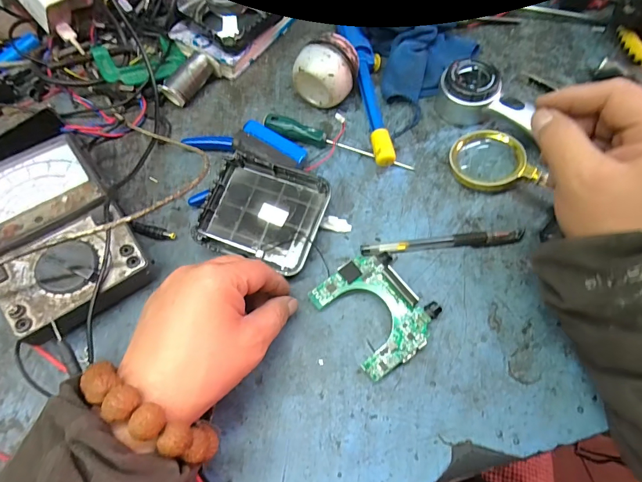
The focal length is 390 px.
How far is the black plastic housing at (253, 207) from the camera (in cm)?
36.1
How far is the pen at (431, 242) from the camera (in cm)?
35.2
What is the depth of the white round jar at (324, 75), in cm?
40.9
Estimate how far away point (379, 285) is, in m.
0.310
